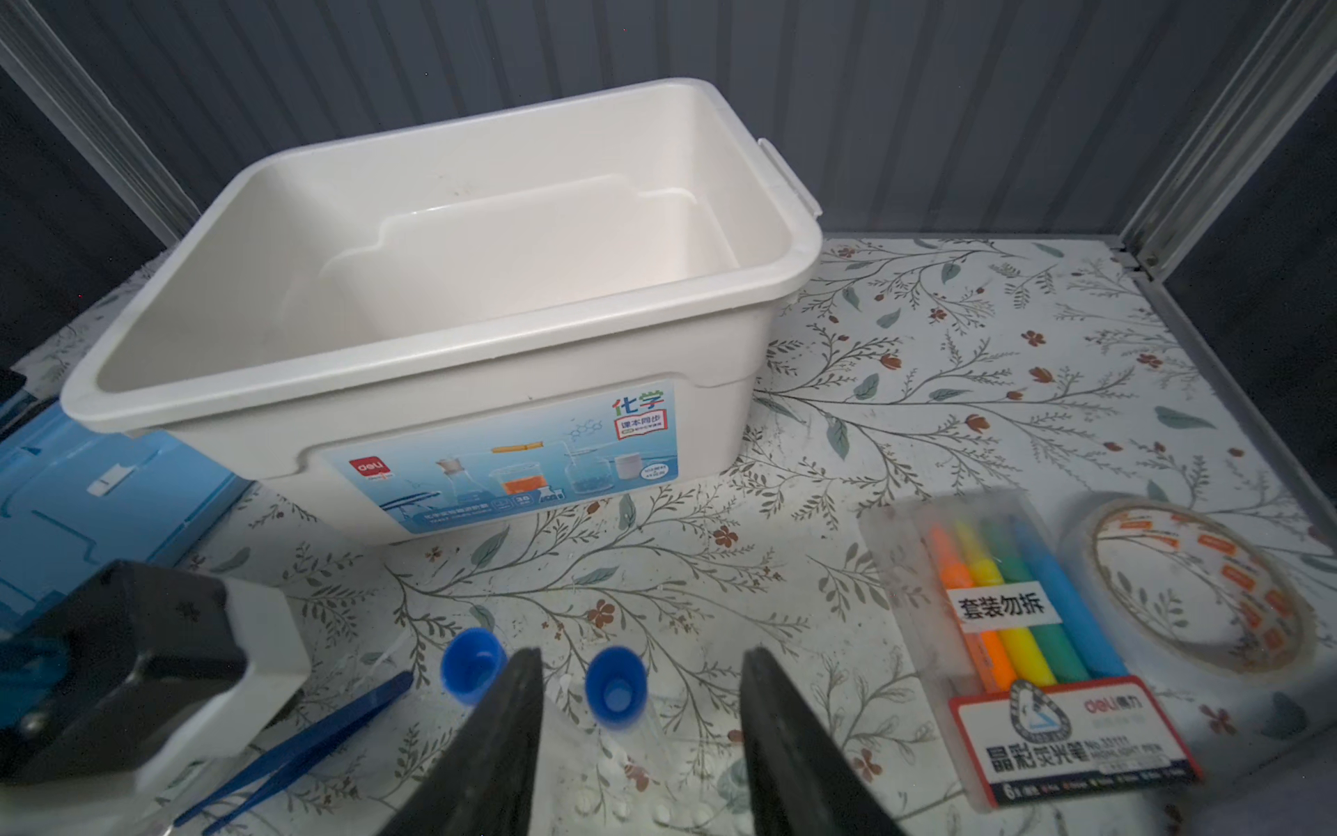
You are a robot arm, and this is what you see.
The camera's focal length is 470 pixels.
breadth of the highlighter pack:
3.7 in
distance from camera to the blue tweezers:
9.6 in
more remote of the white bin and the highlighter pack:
the white bin
